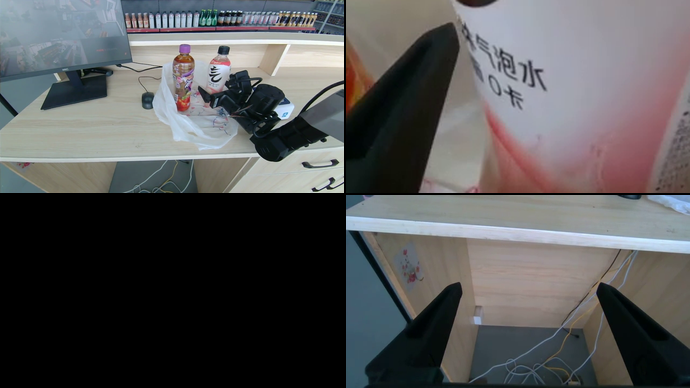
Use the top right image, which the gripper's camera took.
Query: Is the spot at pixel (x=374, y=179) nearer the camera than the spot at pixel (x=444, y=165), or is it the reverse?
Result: the spot at pixel (x=374, y=179)
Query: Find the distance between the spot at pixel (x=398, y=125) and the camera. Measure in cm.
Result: 8.8 centimetres
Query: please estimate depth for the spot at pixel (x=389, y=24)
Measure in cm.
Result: 22.1 centimetres
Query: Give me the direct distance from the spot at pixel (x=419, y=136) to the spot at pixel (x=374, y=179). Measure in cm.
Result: 2.0 centimetres
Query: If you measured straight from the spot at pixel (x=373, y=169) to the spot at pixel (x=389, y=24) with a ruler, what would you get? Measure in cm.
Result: 15.6 centimetres
